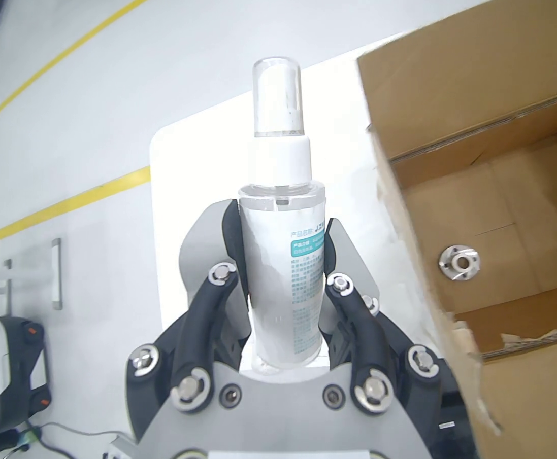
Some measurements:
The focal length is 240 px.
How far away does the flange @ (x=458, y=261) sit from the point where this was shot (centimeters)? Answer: 36.7 cm
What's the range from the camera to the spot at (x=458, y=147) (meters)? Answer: 0.288 m
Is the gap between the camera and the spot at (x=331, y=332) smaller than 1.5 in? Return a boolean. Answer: false
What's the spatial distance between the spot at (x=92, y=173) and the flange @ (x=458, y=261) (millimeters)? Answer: 1950 mm
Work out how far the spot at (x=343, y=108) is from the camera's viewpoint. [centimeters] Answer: 43.4 cm
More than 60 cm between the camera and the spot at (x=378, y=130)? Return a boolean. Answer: false
